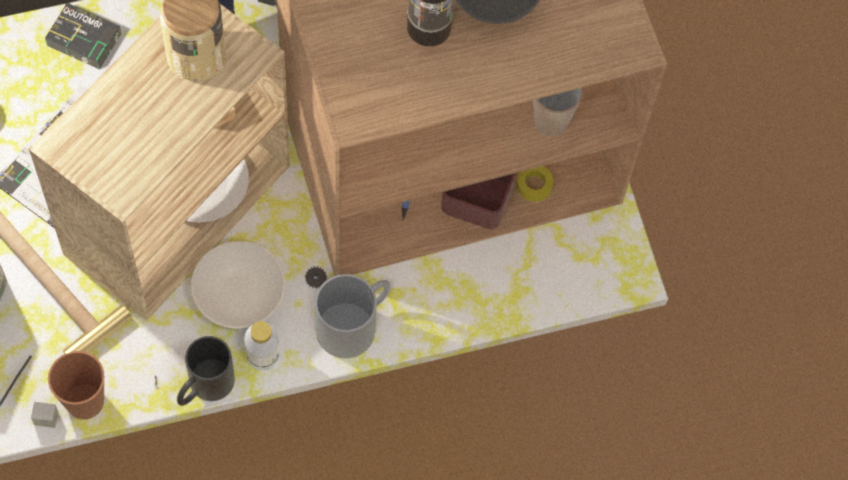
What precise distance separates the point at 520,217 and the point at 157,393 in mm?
612

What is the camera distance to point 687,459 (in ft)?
12.684

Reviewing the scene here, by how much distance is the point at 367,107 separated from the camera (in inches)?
104.51

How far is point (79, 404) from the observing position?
285.3 centimetres

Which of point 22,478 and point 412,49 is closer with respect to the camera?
point 412,49

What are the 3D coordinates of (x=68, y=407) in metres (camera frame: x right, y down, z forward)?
(-0.506, 0.239, 2.881)

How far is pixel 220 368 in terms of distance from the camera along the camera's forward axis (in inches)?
117.62

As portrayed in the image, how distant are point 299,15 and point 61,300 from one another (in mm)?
614

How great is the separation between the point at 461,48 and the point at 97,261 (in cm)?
64.4

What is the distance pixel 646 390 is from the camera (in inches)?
154.20

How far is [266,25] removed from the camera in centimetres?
321.8

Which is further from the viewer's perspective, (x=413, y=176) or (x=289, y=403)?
(x=289, y=403)

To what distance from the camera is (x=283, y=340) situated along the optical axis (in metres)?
3.013

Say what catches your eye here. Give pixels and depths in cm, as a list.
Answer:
- bottle [262, 346]: 291.8 cm
- box [83, 36]: 316.5 cm

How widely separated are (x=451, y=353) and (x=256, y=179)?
40.5 centimetres

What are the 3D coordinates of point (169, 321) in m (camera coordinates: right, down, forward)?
(-0.380, 0.122, 3.017)

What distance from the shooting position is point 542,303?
3.052 meters
